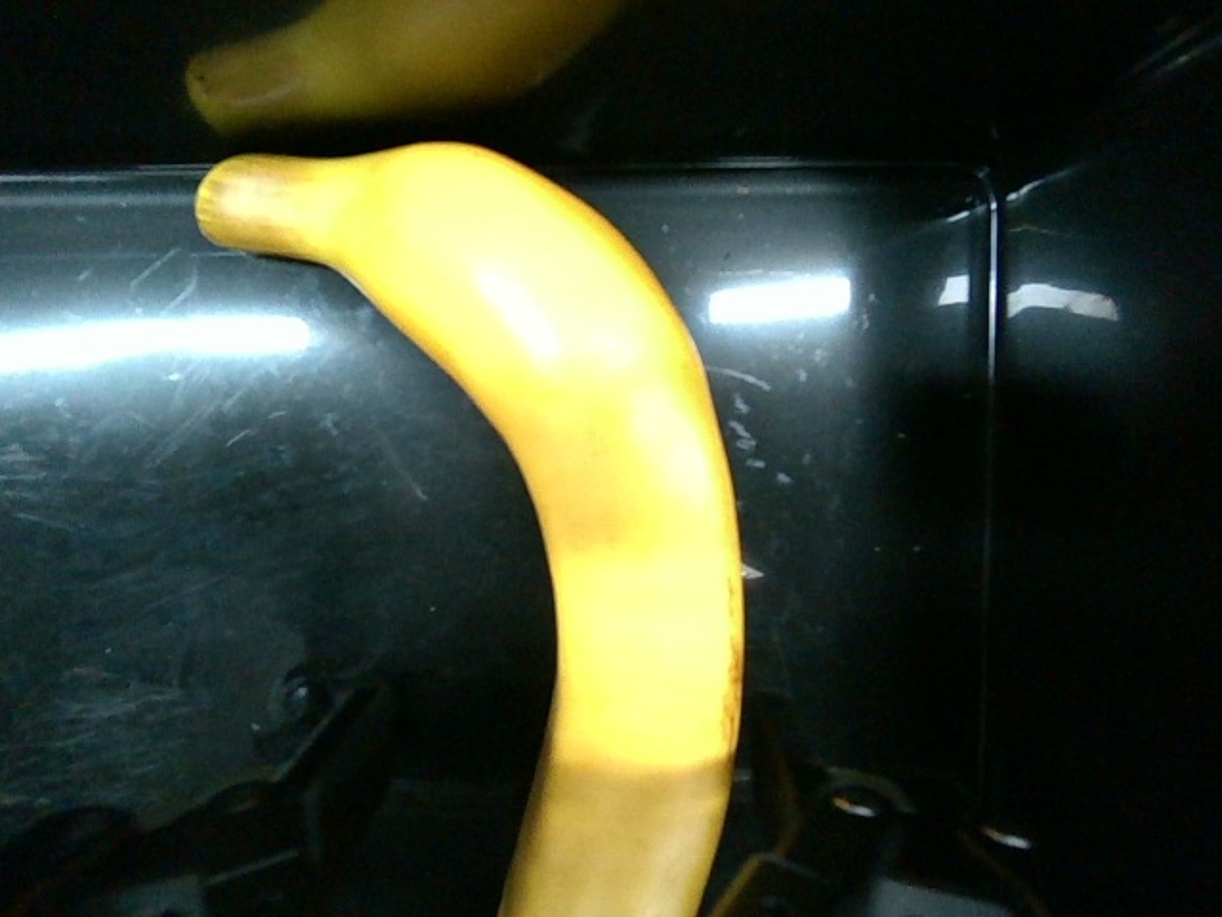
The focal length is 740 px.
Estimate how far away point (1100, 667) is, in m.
0.133
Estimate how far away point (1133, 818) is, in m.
0.129
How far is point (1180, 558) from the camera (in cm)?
11.8
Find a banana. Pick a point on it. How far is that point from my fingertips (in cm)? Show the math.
Where the fingertips would meet: pixel (570, 746), depth ≈ 16.4 cm
Banana: pixel (613, 554), depth ≈ 11.5 cm
Ahead = object depth − fingertip depth = 11.5 − 16.4 = -4.9 cm
Right of the fingertips ≈ 1.0 cm
Down from the fingertips ≈ -4.9 cm
Straight-line distance = √(ahead² + right² + down²) = √((-4.9)² + 1.0² + (-4.9)²) = 7.0 cm
